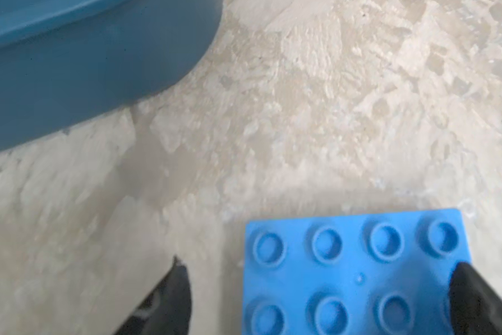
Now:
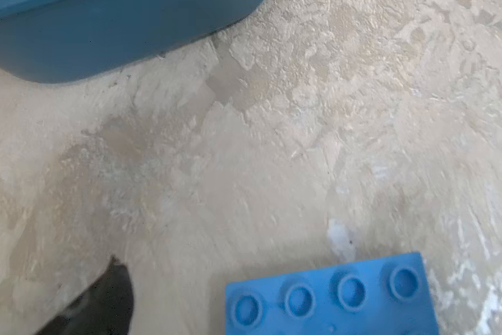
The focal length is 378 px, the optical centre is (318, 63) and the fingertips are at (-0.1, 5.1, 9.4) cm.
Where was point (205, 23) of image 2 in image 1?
[125, 92]
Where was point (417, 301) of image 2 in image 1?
out of view
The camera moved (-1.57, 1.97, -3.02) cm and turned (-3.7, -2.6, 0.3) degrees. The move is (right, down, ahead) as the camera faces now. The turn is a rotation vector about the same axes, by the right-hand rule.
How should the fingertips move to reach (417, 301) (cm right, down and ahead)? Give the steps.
Same point in image 1: out of view, so can't triangulate
Estimated depth: about 10.7 cm
Right of the camera: about 2.8 cm
Down from the camera: about 6.3 cm
Offset = (right, down, depth) - fingertips = (2.8, 6.3, 10.7) - (-0.1, 5.1, 9.4) = (2.9, 1.2, 1.3) cm
Would closing now pinch that exact spot? maybe
